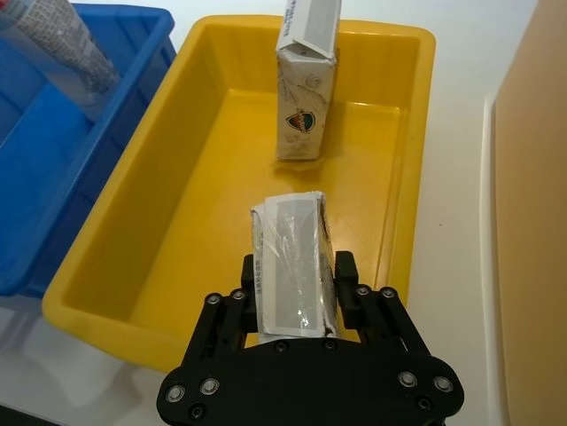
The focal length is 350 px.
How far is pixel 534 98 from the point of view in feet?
0.651

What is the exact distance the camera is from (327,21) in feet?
0.639

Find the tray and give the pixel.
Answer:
(115,319)

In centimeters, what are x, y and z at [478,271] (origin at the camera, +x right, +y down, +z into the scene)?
(13.2, 4.0, 23.5)

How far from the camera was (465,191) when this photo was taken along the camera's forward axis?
26.2 centimetres

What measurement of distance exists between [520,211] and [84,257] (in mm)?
246

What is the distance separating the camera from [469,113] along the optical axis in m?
0.294

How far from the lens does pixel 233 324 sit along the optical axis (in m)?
0.136

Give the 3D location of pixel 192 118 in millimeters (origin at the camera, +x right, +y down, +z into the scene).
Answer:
(-73, -74, 273)

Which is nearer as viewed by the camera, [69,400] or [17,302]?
[69,400]

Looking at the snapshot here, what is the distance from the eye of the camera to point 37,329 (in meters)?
0.248

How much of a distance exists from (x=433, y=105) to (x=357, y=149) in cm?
8.5

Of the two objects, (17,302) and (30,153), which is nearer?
(17,302)

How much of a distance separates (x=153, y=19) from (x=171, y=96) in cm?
9.0

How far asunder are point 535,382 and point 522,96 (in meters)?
0.168

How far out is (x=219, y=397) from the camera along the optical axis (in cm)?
10.4

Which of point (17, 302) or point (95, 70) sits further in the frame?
point (95, 70)

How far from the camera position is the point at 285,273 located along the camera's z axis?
0.147m
